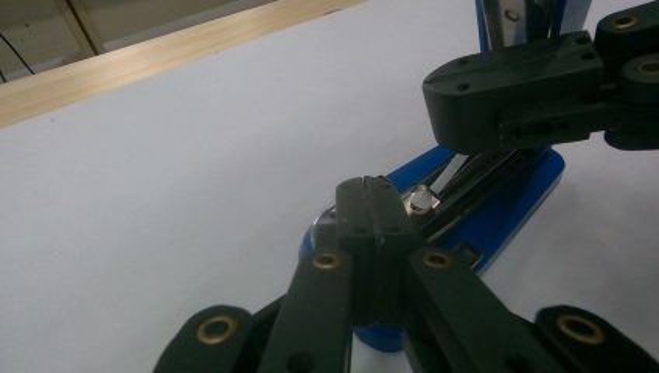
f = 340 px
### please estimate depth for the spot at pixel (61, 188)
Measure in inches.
6.3

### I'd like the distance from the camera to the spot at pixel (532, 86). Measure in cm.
8.0

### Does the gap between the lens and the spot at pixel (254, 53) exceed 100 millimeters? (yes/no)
Yes

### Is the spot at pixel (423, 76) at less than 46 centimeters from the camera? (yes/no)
Yes

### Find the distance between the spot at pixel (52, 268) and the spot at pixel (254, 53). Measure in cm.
18.2

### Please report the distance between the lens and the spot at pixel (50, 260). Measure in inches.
5.3

